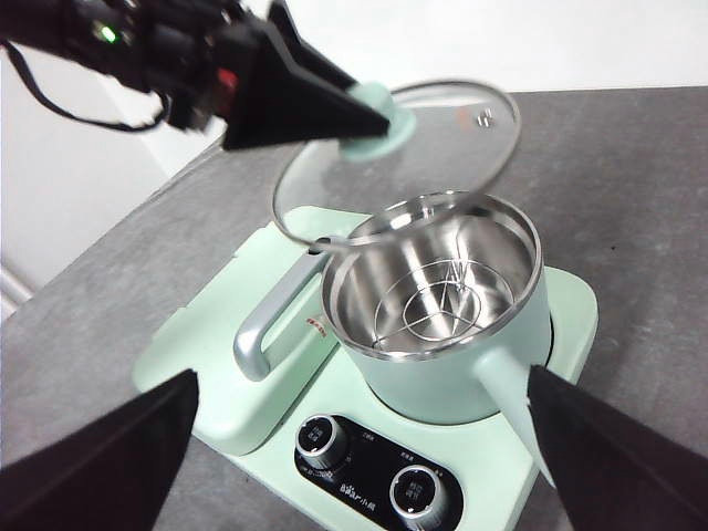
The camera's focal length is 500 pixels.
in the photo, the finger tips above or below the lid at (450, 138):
Below
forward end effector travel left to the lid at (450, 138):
9in
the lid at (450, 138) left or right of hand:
Right
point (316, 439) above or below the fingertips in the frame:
Below
